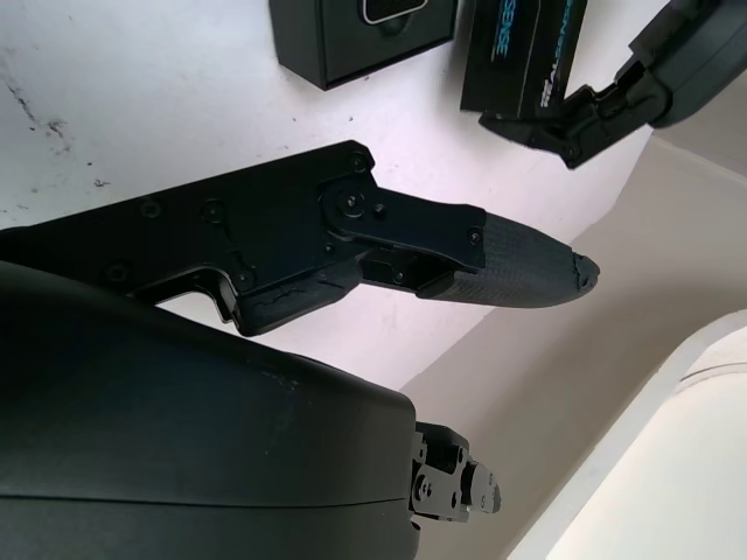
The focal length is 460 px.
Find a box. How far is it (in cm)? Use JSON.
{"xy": [330, 41], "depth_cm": 19.5}
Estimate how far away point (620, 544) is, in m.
0.703
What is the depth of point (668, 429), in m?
0.772
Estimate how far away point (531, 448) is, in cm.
81.6
